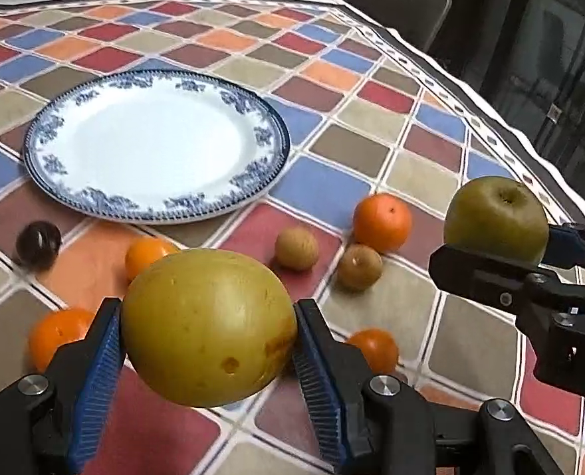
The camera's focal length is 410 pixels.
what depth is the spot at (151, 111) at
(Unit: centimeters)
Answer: about 34.1 centimeters
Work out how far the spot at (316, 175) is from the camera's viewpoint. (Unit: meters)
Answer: about 0.329 meters
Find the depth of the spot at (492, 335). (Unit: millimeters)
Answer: about 256 millimeters
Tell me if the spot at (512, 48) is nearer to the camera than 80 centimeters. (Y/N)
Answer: N
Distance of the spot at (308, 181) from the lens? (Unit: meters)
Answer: about 0.322 meters
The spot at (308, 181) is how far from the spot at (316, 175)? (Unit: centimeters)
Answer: about 1.1 centimeters
